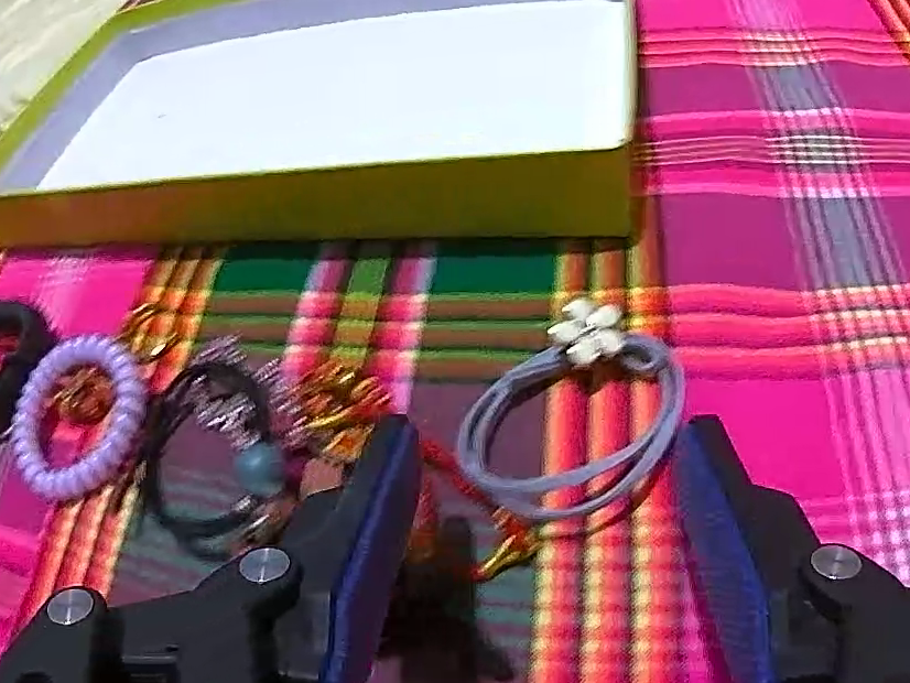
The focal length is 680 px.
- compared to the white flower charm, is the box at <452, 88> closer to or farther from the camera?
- Farther.
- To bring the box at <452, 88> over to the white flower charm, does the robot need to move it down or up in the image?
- Down.
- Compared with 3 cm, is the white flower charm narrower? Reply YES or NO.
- YES.
